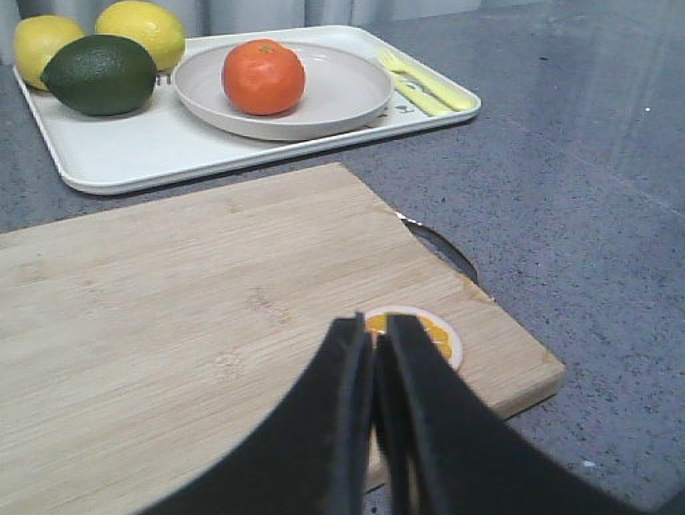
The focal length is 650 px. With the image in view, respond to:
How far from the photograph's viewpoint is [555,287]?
1.356 feet

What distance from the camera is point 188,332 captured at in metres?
0.345

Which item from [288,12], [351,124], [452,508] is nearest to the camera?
[452,508]

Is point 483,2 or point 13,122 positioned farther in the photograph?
point 483,2

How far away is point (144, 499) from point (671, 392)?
26.4cm

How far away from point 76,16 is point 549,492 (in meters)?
0.724

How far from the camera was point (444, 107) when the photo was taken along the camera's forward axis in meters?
0.617

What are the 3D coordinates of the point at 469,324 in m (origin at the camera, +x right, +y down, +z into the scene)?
(0.070, 0.037, 0.358)

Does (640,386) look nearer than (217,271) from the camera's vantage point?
Yes

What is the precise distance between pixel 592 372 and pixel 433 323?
91 mm

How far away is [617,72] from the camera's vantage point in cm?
73.7

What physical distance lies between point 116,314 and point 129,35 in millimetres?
349

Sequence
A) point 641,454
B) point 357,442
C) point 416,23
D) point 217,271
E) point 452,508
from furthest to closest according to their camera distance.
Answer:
point 416,23 → point 217,271 → point 641,454 → point 357,442 → point 452,508

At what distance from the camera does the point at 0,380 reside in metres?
0.314

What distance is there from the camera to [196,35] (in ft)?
2.440

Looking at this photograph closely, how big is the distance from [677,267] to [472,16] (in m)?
0.571

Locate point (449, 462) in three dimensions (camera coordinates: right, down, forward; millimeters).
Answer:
(12, 23, 74)

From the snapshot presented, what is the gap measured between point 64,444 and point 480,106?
489 millimetres

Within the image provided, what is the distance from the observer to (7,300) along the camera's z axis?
35.7cm

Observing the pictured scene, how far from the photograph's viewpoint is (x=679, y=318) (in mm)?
396

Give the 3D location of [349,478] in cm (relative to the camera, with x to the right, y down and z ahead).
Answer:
(0.1, 2.6, 8.1)

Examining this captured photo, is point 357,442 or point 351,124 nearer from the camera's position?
point 357,442

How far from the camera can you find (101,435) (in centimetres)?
29.4
